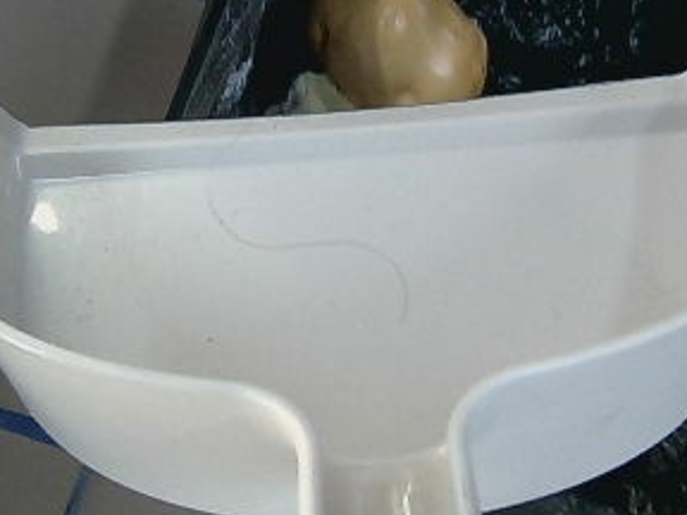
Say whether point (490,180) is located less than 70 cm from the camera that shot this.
Yes
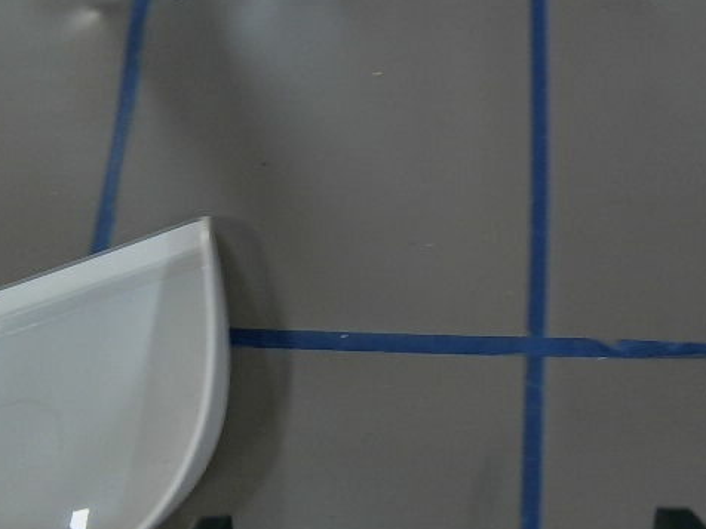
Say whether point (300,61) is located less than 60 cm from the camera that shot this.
Yes
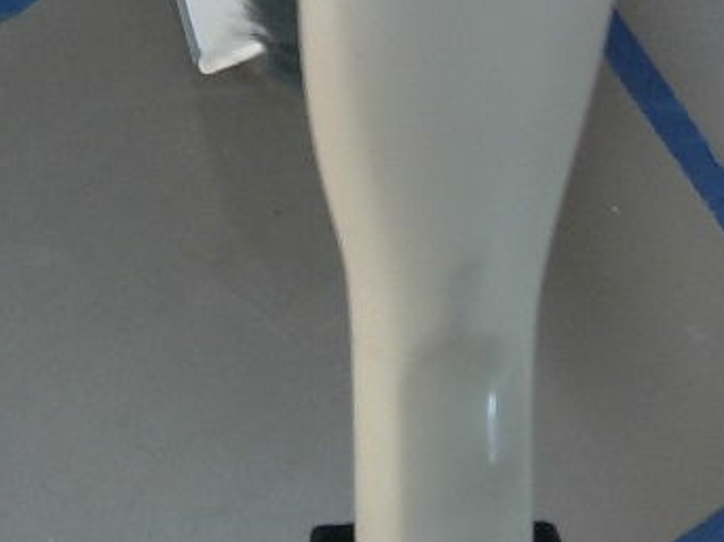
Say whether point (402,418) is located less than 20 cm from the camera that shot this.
Yes
